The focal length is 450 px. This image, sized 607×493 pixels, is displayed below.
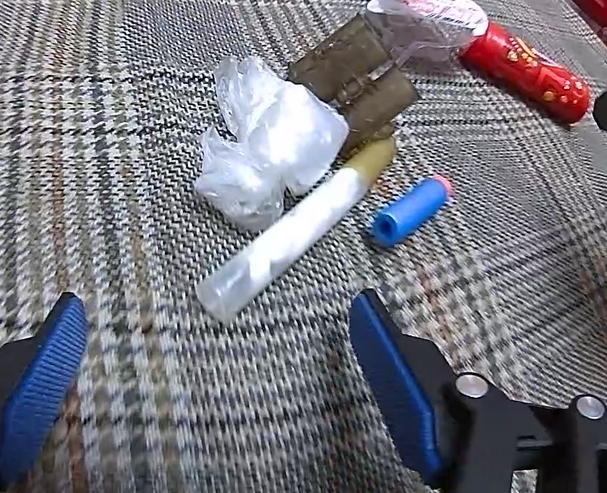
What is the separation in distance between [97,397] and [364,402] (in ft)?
0.257

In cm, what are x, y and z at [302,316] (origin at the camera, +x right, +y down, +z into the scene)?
(0.0, 2.2, 13.9)

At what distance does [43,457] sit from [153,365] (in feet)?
0.138

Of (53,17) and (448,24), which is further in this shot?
(448,24)

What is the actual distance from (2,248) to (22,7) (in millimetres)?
141

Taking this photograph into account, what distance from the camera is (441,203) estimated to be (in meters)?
0.170

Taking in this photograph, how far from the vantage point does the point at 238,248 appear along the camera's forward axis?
145 millimetres

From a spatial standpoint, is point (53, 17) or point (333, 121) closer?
point (333, 121)

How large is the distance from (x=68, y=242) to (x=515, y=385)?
0.165m

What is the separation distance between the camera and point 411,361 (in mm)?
92

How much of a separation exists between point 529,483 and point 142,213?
0.561 feet

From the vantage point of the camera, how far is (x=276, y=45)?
20.1 cm

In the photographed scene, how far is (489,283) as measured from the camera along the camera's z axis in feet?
0.552

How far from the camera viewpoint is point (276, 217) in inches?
5.81

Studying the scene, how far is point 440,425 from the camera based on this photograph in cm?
7.6

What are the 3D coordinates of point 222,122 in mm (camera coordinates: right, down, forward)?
(-31, -48, 168)

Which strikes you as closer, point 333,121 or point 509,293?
point 333,121

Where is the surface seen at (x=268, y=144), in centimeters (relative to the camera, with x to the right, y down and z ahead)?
(-1.0, -3.1, 13.4)

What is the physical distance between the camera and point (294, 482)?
0.115m

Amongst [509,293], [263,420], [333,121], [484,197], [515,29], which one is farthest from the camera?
[515,29]

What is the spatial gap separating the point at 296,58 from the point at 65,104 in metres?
0.109

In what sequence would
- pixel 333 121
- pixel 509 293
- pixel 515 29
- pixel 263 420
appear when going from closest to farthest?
pixel 263 420 < pixel 333 121 < pixel 509 293 < pixel 515 29

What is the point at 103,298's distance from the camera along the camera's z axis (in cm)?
12.3
